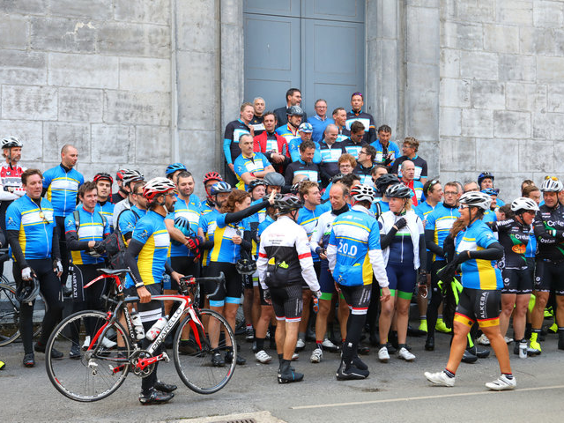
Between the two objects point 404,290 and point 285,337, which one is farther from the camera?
point 404,290

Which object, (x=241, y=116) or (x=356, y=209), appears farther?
(x=241, y=116)

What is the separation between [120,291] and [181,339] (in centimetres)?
79

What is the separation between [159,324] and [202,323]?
21.7 inches

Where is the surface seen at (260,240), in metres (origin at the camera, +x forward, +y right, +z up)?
(8.72, -0.26, -0.34)

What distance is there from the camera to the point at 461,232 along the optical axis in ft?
26.0

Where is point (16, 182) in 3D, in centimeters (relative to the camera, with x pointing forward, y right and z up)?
(1000, -367, 40)

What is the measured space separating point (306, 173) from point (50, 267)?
13.1 ft

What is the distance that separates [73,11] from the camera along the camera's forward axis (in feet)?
38.3

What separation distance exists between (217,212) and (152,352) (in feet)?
9.79

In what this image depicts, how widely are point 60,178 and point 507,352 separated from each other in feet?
20.0

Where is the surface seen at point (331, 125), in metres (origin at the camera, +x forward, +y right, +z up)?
(11.47, 0.79, 1.36)

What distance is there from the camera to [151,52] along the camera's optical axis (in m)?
12.2

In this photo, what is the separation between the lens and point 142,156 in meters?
12.1

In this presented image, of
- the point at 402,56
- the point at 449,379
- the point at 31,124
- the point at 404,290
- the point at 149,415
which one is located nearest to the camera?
the point at 149,415

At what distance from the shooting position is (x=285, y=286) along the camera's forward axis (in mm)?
7907

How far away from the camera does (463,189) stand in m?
11.7

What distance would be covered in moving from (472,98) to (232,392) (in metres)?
8.96

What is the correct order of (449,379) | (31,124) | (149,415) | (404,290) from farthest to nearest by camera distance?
(31,124) > (404,290) > (449,379) > (149,415)

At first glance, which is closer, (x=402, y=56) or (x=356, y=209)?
(x=356, y=209)

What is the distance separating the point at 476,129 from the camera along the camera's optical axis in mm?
14244

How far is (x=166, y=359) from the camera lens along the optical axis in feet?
22.8

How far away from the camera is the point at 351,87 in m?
13.9
